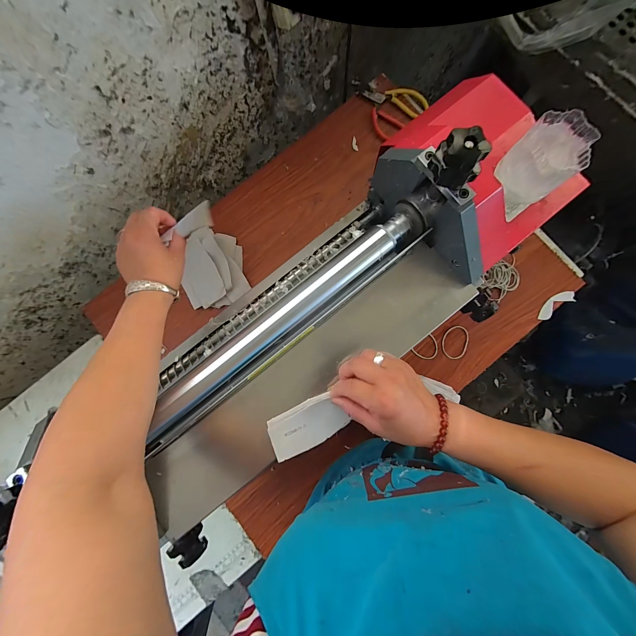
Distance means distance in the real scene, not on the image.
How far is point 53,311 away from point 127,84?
1.717 feet

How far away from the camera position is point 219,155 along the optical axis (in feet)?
2.073

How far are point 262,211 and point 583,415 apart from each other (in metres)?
1.586

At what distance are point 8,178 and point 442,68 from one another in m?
1.338

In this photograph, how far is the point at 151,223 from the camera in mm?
342

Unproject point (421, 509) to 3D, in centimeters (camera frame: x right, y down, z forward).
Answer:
(8.1, 15.1, 22.0)

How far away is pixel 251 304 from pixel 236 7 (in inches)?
18.14

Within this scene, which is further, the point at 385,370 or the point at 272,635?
the point at 385,370

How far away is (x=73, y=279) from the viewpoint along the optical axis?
614 mm

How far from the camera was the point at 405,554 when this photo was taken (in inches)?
7.20

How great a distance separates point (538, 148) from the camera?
1.035 ft

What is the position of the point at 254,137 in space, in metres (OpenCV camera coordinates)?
(-0.151, -0.428, 0.660)

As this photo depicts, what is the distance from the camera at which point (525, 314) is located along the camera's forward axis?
0.546 m

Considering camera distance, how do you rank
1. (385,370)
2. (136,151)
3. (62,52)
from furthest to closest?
1. (136,151)
2. (62,52)
3. (385,370)

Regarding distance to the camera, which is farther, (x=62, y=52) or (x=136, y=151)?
(x=136, y=151)

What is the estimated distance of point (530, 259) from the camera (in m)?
0.557

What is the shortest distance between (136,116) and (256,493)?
2.261 feet

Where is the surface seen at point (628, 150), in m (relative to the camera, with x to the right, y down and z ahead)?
(0.609, -0.329, 0.548)

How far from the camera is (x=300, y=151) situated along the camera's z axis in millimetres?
592

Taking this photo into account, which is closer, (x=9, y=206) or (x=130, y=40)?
(x=130, y=40)

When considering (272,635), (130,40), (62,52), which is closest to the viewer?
(272,635)

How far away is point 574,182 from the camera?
0.383m

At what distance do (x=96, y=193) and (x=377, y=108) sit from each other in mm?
580
